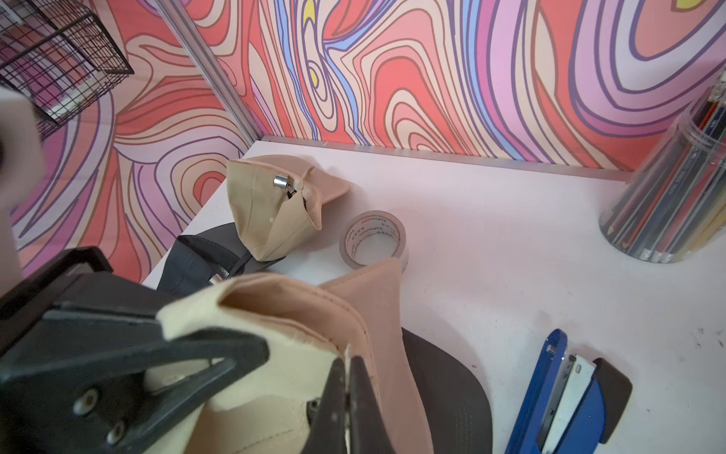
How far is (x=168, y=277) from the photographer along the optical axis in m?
0.43

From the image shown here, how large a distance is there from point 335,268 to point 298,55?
15.06 inches

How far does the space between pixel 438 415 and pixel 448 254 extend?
0.625ft

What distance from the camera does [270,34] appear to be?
18.85 inches

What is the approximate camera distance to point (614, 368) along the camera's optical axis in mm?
241

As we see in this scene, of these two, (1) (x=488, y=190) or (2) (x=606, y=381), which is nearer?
(2) (x=606, y=381)

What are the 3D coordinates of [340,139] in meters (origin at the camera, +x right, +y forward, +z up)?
(-0.026, 0.606, 0.193)

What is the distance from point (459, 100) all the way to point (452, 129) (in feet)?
0.17

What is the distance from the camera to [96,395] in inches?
3.88

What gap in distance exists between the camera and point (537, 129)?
1.305 feet

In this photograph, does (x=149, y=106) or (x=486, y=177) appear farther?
(x=149, y=106)

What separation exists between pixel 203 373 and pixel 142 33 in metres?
0.64

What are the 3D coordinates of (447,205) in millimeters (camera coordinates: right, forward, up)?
(160, 421, 33)

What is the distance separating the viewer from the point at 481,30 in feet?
1.11

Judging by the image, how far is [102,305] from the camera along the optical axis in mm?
100

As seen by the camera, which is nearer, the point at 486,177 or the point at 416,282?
the point at 416,282

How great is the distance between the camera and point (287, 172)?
1.528 ft

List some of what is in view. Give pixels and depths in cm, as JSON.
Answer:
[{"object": "stapler", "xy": [565, 400], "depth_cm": 23.6}]
